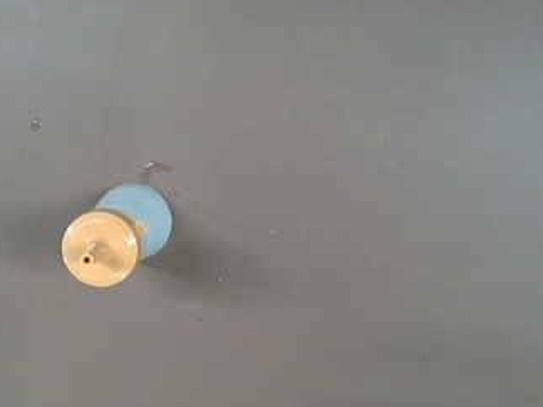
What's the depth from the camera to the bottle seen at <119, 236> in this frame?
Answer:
Approximately 437 millimetres.
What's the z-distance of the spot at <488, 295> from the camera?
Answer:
That's 625 millimetres.
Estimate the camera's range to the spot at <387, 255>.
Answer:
Depth: 615 millimetres.
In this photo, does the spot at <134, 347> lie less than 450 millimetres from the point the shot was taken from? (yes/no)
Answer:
no
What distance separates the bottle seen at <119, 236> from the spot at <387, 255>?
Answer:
Estimated: 277 millimetres.
